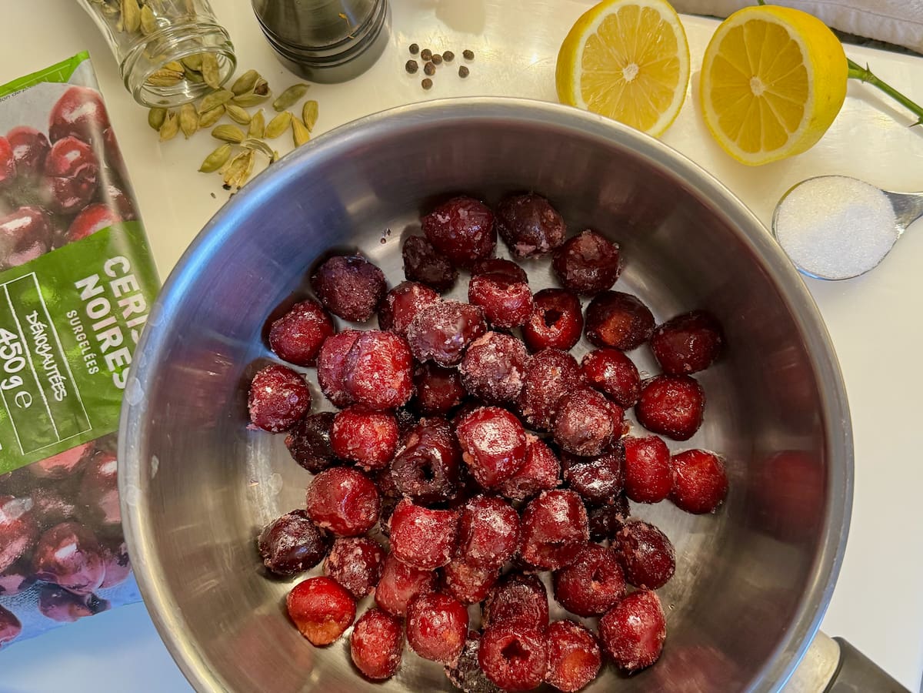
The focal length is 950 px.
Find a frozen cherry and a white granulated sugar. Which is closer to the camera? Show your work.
Frozen cherry: at (634, 630), depth ≈ 28.4 cm
White granulated sugar: at (835, 226), depth ≈ 31.7 cm
Depths: 28.4 < 31.7
Closer: frozen cherry
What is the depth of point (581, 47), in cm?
30.7
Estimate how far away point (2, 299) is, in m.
0.307
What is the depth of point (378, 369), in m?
0.284
